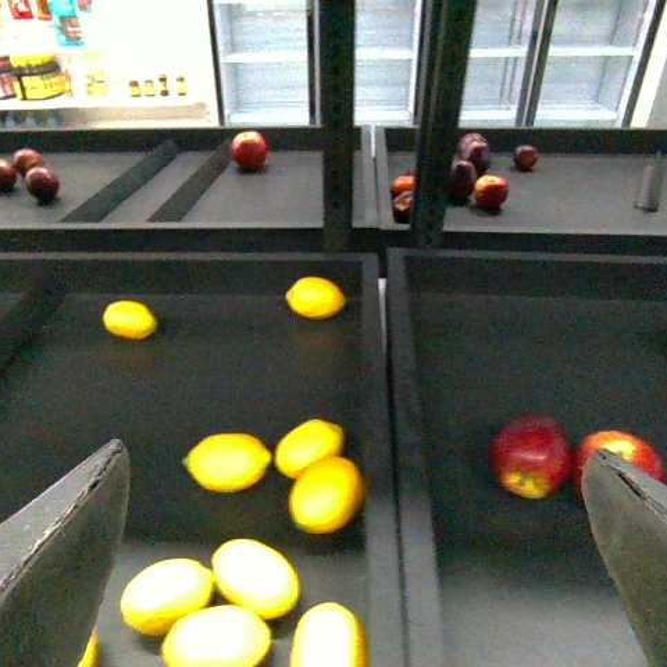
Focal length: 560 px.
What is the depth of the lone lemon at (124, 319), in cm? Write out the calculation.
Real span ≈ 8.4 cm
Edges: (102, 319), (157, 319)
Span in pixels = 157 - 102 = 55 px
Depth = focal length · real span / span in pixels = 560 · 8.4 / 55 = 85.5 cm
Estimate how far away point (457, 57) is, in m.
0.758
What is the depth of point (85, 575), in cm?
8.3
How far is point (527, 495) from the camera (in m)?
0.558
